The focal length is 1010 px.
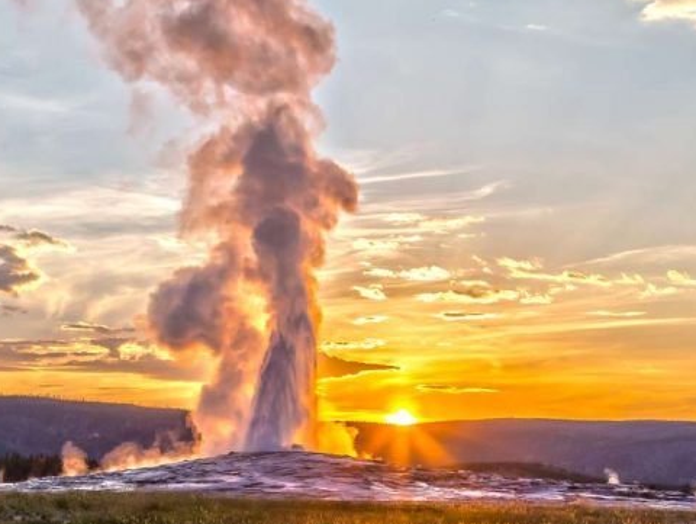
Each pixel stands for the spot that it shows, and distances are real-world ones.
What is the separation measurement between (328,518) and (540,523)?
761 cm

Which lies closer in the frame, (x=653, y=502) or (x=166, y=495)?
(x=166, y=495)

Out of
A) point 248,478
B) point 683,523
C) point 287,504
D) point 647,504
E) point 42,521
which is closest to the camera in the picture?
point 42,521

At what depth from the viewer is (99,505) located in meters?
42.7

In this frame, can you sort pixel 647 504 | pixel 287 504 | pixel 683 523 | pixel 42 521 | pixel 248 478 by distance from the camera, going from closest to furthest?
pixel 42 521 → pixel 683 523 → pixel 287 504 → pixel 647 504 → pixel 248 478

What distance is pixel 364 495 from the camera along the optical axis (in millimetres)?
62686

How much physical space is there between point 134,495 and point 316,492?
14361 millimetres

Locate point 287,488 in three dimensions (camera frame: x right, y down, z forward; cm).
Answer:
(-404, 1519, 6760)

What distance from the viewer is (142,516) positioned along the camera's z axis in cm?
3671

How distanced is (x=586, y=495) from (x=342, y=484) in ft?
55.6

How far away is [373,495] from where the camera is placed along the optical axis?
63146mm

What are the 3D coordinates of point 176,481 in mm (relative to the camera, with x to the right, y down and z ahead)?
(-12893, 16442, 75285)

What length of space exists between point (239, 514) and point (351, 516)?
14.2 feet

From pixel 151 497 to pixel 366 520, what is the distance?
18259 millimetres

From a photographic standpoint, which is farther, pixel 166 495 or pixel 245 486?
pixel 245 486

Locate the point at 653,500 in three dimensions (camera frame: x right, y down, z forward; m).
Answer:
(21.35, 16.67, 71.57)

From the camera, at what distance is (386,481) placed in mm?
77446

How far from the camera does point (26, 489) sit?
66387mm

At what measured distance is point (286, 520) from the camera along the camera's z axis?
36.0 meters

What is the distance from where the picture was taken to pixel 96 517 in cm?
3509

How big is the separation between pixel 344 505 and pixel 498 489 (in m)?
29.4

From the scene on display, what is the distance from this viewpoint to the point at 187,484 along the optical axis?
7270cm

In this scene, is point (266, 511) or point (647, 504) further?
point (647, 504)
